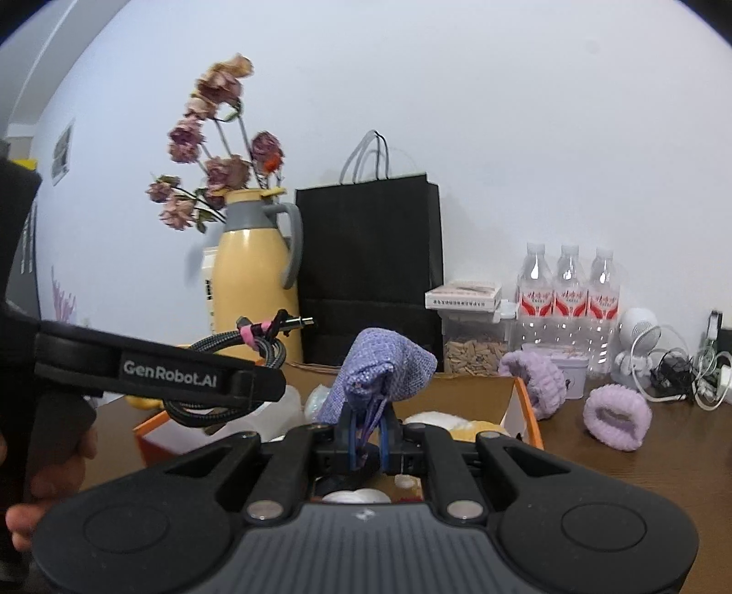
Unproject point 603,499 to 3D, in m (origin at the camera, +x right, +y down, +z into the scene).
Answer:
(0.047, 0.034, 0.049)

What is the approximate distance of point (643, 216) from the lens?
0.43m

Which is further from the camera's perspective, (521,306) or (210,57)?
(210,57)

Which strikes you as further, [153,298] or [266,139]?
[153,298]

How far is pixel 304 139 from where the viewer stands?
25.17 inches

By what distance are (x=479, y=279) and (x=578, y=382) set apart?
255 mm

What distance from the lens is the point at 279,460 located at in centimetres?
7.6

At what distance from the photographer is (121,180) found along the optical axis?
91.4 centimetres

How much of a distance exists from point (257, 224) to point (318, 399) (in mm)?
280

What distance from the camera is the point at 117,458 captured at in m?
0.30

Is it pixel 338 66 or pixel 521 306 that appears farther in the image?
pixel 338 66

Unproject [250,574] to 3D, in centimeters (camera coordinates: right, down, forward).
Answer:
(-1.7, 3.6, 3.8)

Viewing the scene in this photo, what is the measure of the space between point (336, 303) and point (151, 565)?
554 millimetres

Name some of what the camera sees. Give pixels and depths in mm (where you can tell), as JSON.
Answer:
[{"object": "purple fabric pouch", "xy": [384, 366]}, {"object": "box", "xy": [522, 402], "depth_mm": 303}]

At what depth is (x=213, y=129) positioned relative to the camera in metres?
0.71

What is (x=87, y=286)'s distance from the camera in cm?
116.5

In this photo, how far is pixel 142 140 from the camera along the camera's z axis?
2.730 feet

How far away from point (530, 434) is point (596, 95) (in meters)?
0.61
